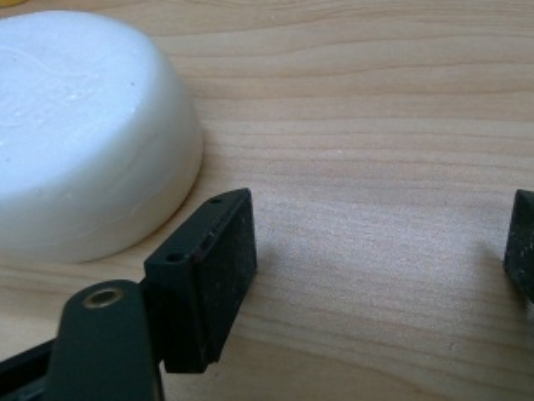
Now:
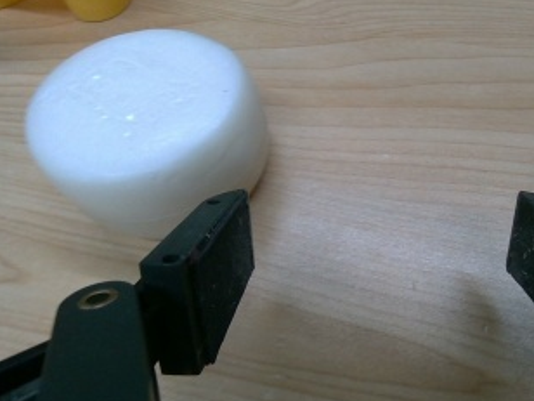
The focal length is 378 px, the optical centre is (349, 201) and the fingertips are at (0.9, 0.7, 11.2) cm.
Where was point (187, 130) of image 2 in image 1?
[82, 134]
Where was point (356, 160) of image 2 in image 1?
[305, 158]
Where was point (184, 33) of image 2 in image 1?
[88, 15]
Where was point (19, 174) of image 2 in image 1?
out of view
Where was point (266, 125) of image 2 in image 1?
[198, 122]
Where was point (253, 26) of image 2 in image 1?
[191, 9]
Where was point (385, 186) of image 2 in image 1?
[339, 187]
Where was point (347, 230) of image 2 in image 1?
[295, 239]
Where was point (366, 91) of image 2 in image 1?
[317, 78]
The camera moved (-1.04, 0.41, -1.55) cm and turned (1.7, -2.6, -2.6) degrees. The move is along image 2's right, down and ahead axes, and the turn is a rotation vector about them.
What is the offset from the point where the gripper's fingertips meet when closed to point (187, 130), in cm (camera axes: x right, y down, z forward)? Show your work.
Same point in image 1: (82, 134)
Lens distortion: small
With the camera's turn undone = (82, 134) rotated by (-1.7, 2.6, 2.6) degrees = (111, 136)
Disparity in x = 111 - 187 = -76 px
Pixels from centre = 111 - 349 = -238 px
Depth = (focal length × move right - pixels from centre × move ahead) / disparity = (378 × (-1.04) - (-238) × (-1.55)) / (-76) = (-393.12 - 368.9) / (-76) = -762.02 / (-76) = 10.0 cm
Right of the camera = (x - centre x) × depth / focal length = (187 - 349) × 10.0 / 378 = -4.3 cm
Down from the camera = (y - centre y) × depth / focal length = (130 - 201) × 10.0 / 378 = -1.9 cm
From the fingertips = (right, down, depth) - fingertips = (-4.3, -1.9, 10.0) - (0.9, 0.7, 11.2) = (-5.2, -2.6, -1.2) cm
Between the fingers? no
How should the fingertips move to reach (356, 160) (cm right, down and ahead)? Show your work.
Same point in image 1: (305, 158)
Lens distortion: small
With the camera's turn undone = (305, 158) rotated by (-1.7, 2.6, 2.6) degrees = (324, 168)
Disparity in x = 324 - 356 = -32 px
Pixels from centre = 324 - 349 = -25 px
Depth = (focal length × move right - pixels from centre × move ahead) / disparity = (378 × (-1.04) - (-25) × (-1.55)) / (-32) = (-393.12 - 38.75) / (-32) = -431.87 / (-32) = 13.5 cm
Right of the camera = (x - centre x) × depth / focal length = (356 - 349) × 13.5 / 378 = 0.2 cm
Down from the camera = (y - centre y) × depth / focal length = (160 - 201) × 13.5 / 378 = -1.5 cm
From the fingertips = (right, down, depth) - fingertips = (0.2, -1.5, 13.5) - (0.9, 0.7, 11.2) = (-0.7, -2.2, 2.3) cm
Between the fingers? no
